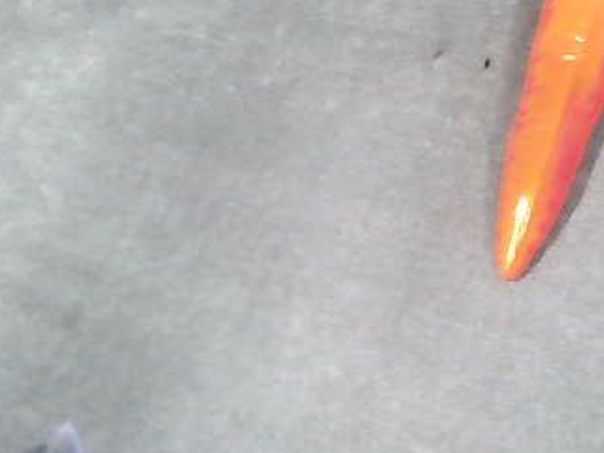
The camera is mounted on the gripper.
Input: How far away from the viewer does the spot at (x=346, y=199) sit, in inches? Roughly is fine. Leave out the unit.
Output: 15
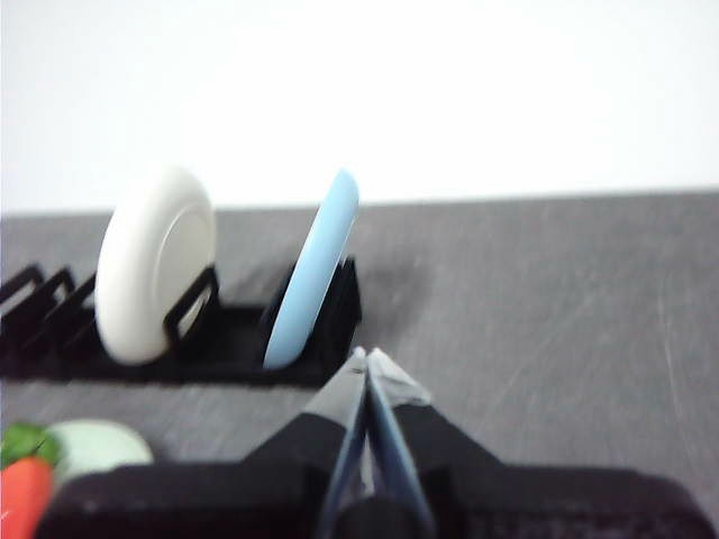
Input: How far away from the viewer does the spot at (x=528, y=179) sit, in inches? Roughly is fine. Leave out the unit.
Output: 31
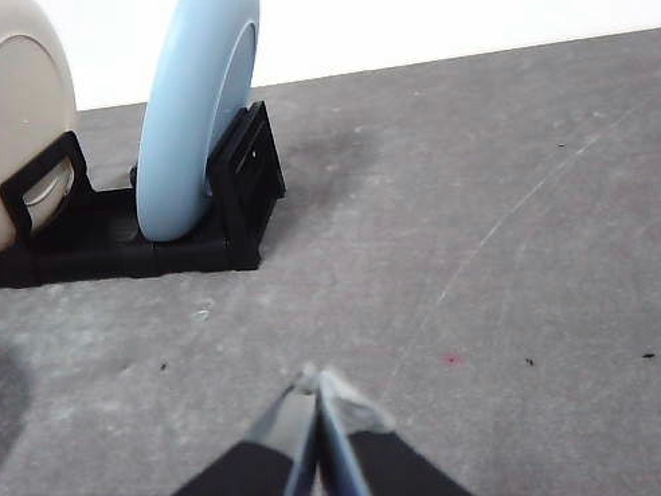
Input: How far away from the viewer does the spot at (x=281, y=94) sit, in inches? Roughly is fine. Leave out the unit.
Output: 29
